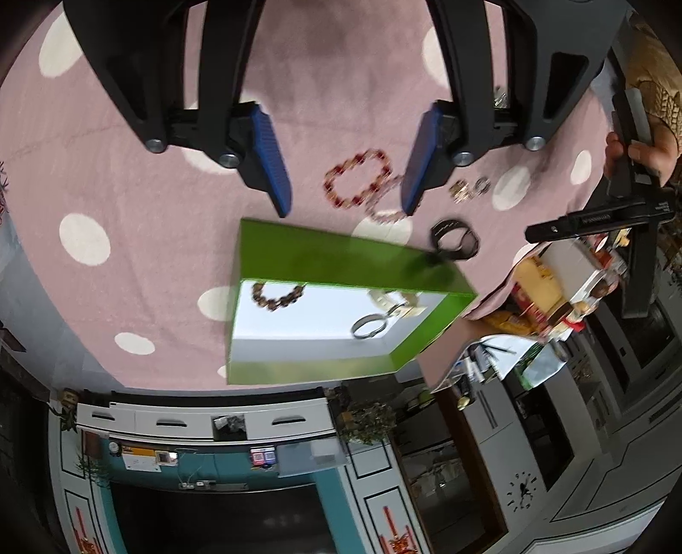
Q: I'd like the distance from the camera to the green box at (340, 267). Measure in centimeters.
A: The distance from the camera to the green box at (340, 267) is 22.1 centimetres.
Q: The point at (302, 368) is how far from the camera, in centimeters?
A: The distance between the lens and the point at (302, 368) is 35.6 centimetres.
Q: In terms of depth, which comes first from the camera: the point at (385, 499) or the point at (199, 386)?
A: Of the point at (385, 499) and the point at (199, 386), the lower depth value goes to the point at (199, 386).
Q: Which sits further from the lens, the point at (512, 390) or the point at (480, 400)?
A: Comparing the point at (512, 390) and the point at (480, 400), the more distant object is the point at (512, 390).
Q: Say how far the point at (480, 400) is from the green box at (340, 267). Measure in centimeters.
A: The distance from the point at (480, 400) to the green box at (340, 267) is 297.8 centimetres.
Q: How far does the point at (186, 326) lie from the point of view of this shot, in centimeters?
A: The distance from the camera to the point at (186, 326) is 30.1 centimetres.
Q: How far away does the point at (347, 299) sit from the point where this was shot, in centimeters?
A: The camera's distance to the point at (347, 299) comes out to 34.8 centimetres.
